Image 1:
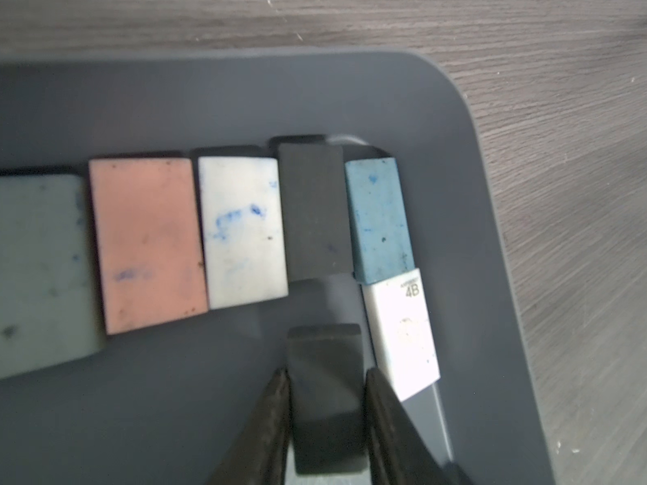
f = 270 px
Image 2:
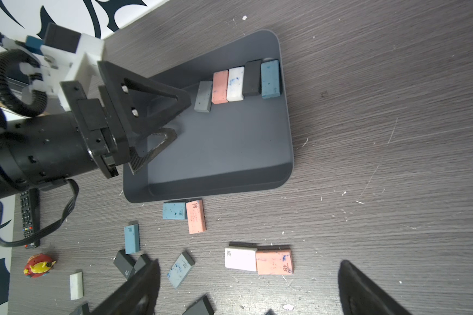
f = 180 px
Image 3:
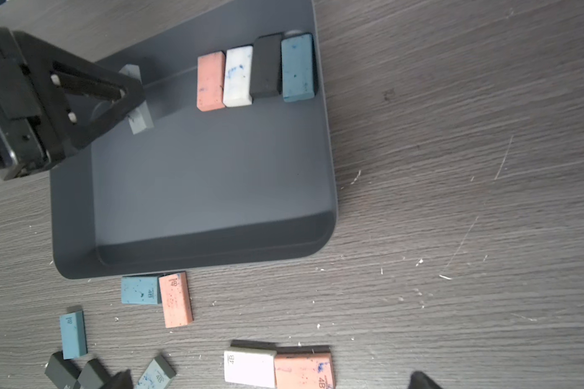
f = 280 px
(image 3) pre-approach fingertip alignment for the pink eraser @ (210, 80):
Left: 2 inches / up: 3 inches.
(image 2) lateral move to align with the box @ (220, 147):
Left: 2 inches.
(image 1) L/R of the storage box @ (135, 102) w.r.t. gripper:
Left.
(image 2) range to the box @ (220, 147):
11 inches.
